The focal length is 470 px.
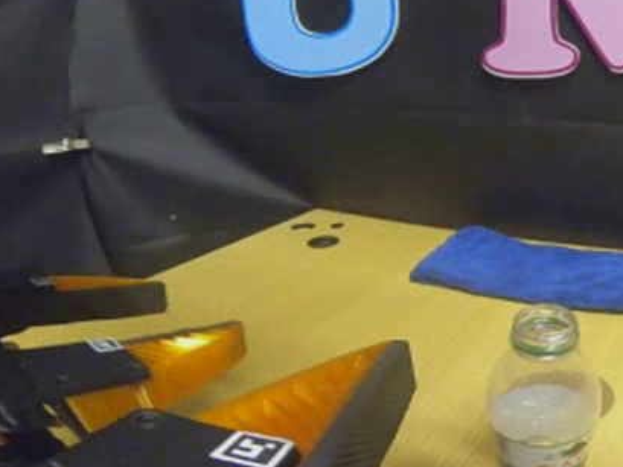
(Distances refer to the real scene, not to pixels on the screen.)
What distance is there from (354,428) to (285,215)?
810 mm

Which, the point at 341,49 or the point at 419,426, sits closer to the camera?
the point at 419,426

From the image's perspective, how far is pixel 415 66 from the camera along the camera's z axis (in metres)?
0.567

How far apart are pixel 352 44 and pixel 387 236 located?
353 mm

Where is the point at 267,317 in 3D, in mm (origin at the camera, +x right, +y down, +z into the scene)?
(-69, 126, 624)

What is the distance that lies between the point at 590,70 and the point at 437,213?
354mm

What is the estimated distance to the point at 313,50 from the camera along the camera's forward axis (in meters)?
0.651

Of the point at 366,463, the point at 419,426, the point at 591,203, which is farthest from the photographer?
the point at 591,203

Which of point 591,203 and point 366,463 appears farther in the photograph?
point 591,203

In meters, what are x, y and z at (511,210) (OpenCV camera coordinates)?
(0.286, -0.037, 0.616)

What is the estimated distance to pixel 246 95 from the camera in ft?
2.522

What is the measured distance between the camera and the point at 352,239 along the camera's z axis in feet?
2.557

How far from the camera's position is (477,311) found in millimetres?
509

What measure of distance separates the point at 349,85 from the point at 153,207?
0.553 meters

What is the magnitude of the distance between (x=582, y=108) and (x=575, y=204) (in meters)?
0.159

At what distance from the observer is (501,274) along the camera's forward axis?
55.5 centimetres

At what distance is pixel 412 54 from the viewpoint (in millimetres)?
559

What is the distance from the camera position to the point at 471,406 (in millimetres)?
369

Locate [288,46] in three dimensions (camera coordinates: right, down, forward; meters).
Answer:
(-0.062, -0.319, 0.672)

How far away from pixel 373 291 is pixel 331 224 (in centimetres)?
26.3

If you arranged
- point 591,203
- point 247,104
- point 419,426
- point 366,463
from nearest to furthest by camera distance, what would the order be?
point 366,463 < point 419,426 < point 591,203 < point 247,104

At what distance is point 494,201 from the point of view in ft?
2.053

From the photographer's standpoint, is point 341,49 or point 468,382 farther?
point 341,49
